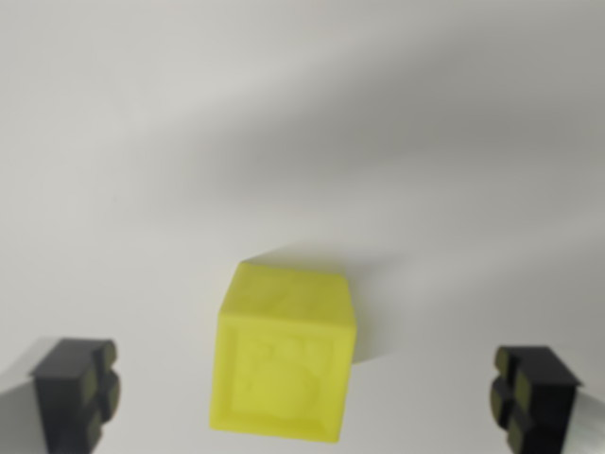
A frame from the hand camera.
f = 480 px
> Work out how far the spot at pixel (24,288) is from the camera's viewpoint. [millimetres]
241 millimetres
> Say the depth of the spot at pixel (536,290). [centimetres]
23.9 centimetres
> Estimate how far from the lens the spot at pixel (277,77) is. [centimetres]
21.1 centimetres
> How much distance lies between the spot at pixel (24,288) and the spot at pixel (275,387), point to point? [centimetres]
14.1 centimetres
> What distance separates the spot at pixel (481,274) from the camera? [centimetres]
23.7 centimetres
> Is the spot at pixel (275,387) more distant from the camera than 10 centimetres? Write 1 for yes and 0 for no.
1
